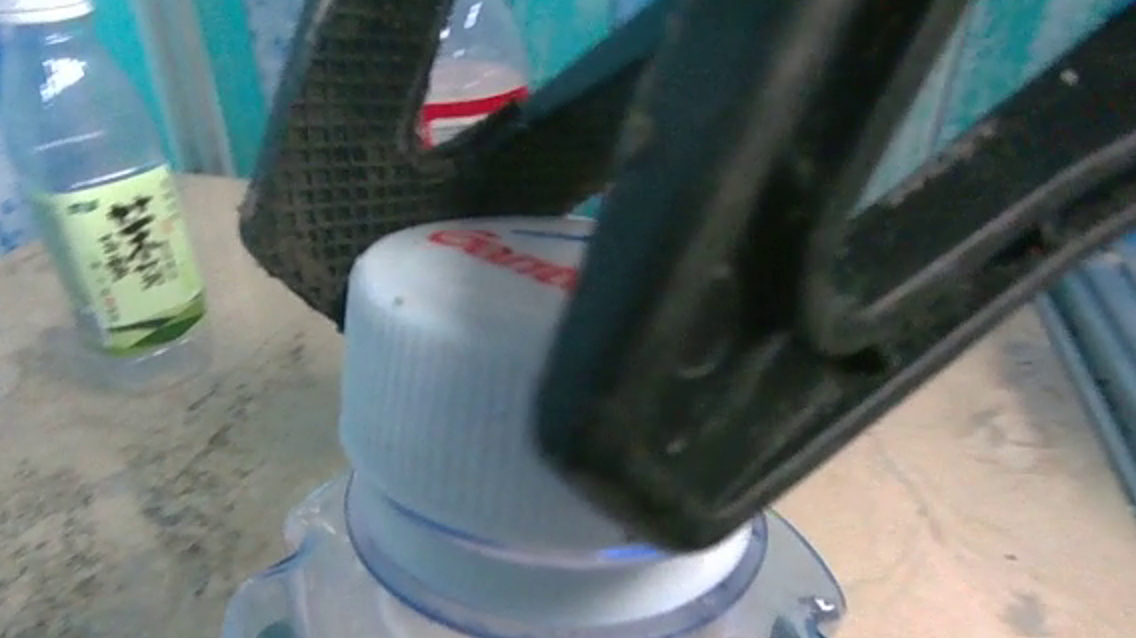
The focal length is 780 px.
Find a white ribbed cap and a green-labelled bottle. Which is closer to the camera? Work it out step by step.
White ribbed cap: pixel (447, 373), depth: about 5.6 cm
Green-labelled bottle: pixel (99, 191), depth: about 35.5 cm
Comparison: 5.6 < 35.5
Closer to the camera: white ribbed cap
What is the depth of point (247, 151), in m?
0.76
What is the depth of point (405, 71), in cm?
6.1
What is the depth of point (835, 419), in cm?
4.3
